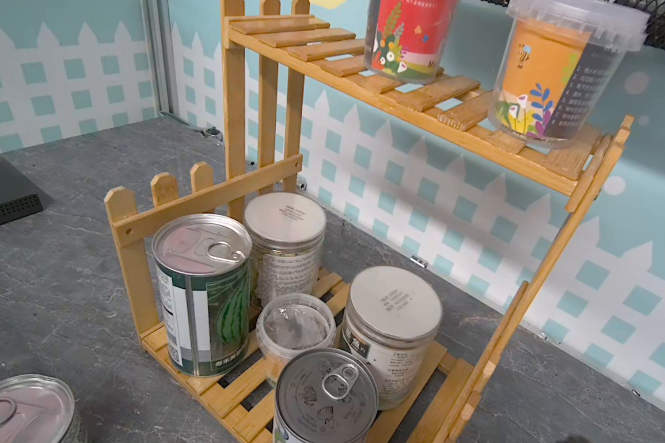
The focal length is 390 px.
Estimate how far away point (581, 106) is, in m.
0.21
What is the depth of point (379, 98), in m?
0.25
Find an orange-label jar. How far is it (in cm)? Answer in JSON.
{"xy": [567, 67], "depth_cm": 19.3}
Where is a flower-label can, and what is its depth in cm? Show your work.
Location: (322, 426)
Edge pixels: (274, 407), (364, 442)
Span in pixels = sqrt((364 - 274)^2 + (442 - 407)^2) = 97 px
Real span: about 6.6 cm
Depth = focal length * real span / span in pixels = 390 * 6.6 / 97 = 26.5 cm
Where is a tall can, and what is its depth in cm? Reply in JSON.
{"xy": [200, 290], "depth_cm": 29.7}
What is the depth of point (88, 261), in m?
0.46
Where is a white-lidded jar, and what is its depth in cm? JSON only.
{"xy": [287, 240], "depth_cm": 37.7}
